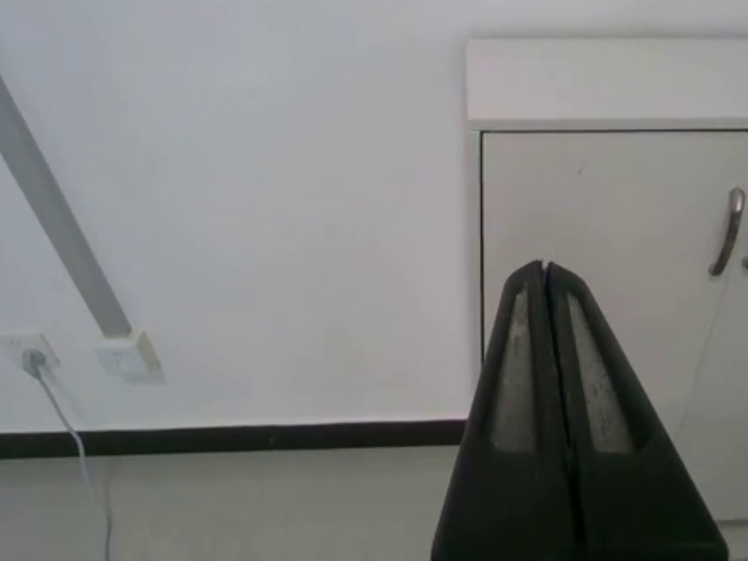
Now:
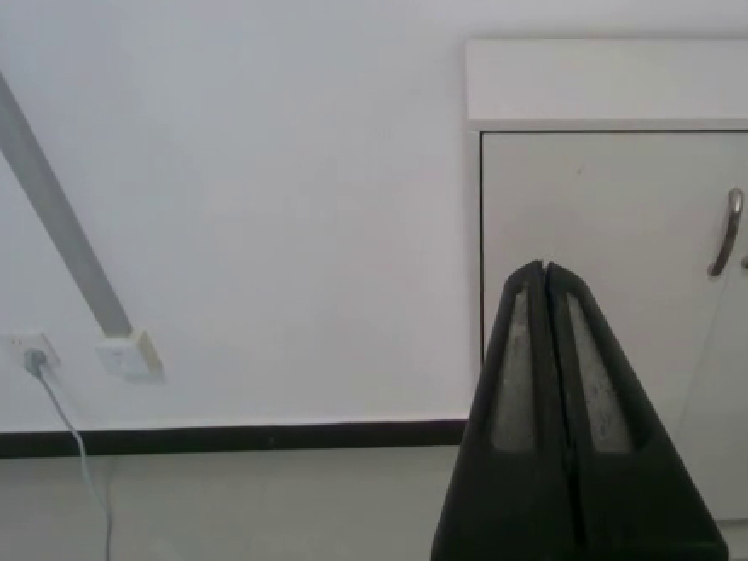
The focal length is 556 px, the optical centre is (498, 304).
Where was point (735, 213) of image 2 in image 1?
[736, 213]
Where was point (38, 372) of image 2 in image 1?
[37, 373]
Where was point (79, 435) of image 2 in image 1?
[78, 436]
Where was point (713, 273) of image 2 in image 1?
[713, 273]
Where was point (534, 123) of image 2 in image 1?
[534, 123]
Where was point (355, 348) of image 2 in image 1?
[354, 348]
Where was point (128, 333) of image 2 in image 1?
[127, 334]
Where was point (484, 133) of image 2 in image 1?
[485, 133]
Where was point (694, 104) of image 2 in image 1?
[695, 104]
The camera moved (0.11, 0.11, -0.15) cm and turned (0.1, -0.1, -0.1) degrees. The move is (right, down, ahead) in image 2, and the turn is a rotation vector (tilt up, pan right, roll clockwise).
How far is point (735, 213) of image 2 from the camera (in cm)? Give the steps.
In image 1: (736, 213)
Lens distortion: small
With the camera's turn undone = (736, 213) rotated by (-0.1, 0.1, 0.1) degrees = (737, 214)
Disparity in x = 737 - 735 = 2 px, too small to triangulate
Estimated depth ~ 54.6 cm
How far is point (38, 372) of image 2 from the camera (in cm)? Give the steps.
In image 1: (37, 373)
Lens distortion: small
With the camera's turn undone = (37, 373) rotated by (-0.1, 0.1, 0.1) degrees = (38, 373)
Disparity in y = 373 - 372 = 1 px, too small to triangulate
Estimated depth ~ 105.8 cm
